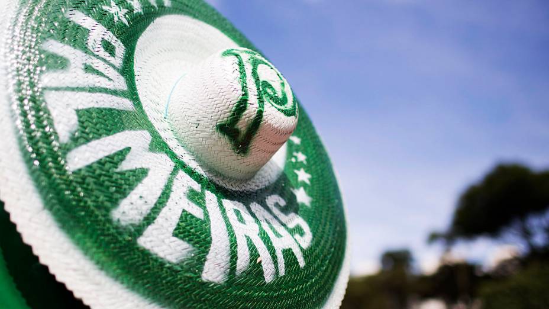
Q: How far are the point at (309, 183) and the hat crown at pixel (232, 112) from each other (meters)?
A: 0.283m
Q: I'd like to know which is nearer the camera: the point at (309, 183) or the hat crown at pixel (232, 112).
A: the hat crown at pixel (232, 112)
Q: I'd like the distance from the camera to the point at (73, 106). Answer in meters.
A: 0.844m
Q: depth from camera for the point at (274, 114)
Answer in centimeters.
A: 98.1cm
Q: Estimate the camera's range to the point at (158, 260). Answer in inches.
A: 32.9in
